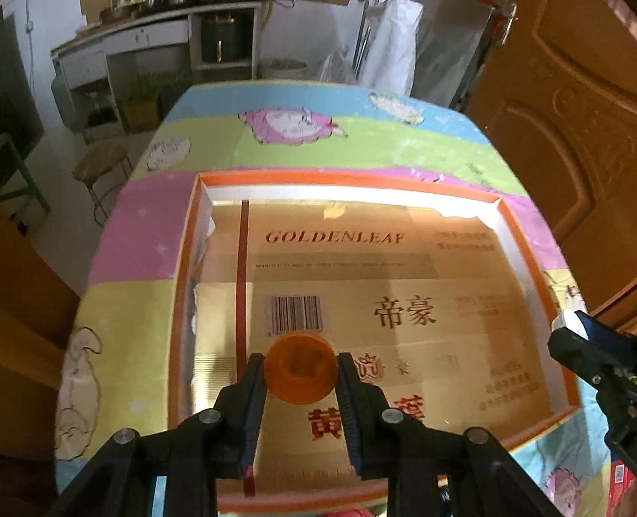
- Between the point at column 450, row 310 and the point at column 171, row 509, which is further from where the shot was taken?
= point at column 450, row 310
- Distance of the point at column 463, row 312 from the lens? Answer in m. A rough figure will do.
= 0.20
- From the point at column 195, row 151, how far is the point at column 463, row 312? Answer in m. A rough figure will do.
= 0.30
- How far off is the point at column 64, row 312 from whoever took this picture? Answer in m. A rough figure will do.
= 0.15
- Is the point at column 195, row 151 farther from the camera than the point at column 236, row 450, or is it the other way around?
= point at column 195, row 151
- Please compute the straight-line distance between the point at column 450, row 310 and the point at column 171, row 509. Answer in m. A rough figure will do.
= 0.21
- how far away is the point at column 64, row 312 from the point at column 236, row 450
Answer in m. A rough figure will do.
= 0.19
